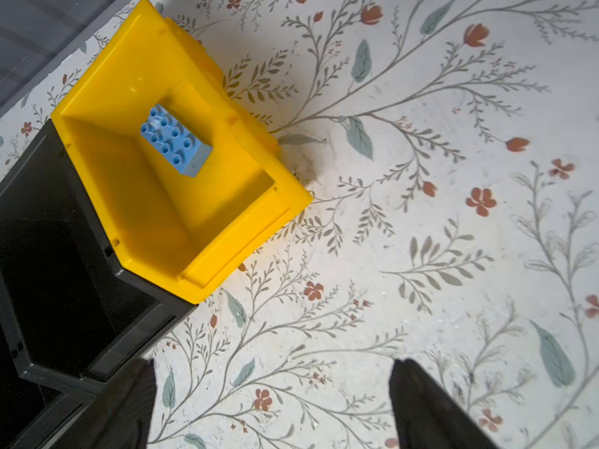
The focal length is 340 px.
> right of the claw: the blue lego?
no
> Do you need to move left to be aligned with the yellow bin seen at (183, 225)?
yes
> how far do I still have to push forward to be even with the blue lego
roughly 22.0cm
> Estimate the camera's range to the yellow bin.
roughly 29.6cm
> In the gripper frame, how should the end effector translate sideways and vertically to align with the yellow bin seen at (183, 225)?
8.5cm to the left and 7.2cm down
